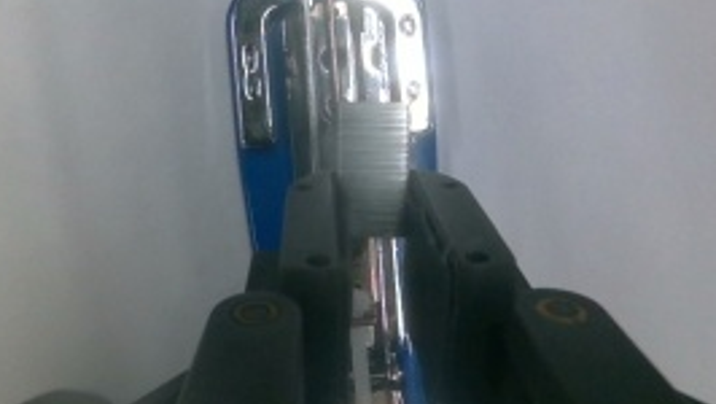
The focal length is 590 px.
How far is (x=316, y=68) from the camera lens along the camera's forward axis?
0.478 ft

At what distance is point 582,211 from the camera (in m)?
0.180

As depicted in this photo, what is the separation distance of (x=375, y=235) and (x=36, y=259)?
113mm

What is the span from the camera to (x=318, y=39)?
0.144 m

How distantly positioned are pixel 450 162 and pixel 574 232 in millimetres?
43

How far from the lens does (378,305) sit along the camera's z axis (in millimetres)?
132

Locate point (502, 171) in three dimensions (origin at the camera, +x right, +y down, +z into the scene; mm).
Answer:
(43, -9, 178)

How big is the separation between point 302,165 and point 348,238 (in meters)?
0.050

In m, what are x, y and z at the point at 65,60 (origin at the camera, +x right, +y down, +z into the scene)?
(-0.087, -0.042, 0.167)

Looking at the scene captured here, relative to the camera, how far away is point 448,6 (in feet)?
0.571

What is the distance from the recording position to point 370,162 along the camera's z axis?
117 millimetres

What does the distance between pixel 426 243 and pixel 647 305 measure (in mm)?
122

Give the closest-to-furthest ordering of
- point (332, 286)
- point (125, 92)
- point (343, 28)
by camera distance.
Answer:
point (332, 286), point (343, 28), point (125, 92)

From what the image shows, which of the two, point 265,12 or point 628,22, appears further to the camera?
point 628,22

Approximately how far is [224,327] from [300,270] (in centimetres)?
1.3

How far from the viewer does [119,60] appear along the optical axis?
168 mm

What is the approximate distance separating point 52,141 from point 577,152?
0.157 m

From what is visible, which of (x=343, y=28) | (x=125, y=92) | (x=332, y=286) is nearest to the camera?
(x=332, y=286)

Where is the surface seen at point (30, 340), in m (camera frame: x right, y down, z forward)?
(-0.099, 0.042, 0.171)

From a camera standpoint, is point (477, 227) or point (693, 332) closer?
point (477, 227)

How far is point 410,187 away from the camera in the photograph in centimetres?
11.3

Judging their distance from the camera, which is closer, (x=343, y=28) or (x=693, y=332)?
(x=343, y=28)

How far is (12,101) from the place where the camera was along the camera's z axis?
6.55 inches
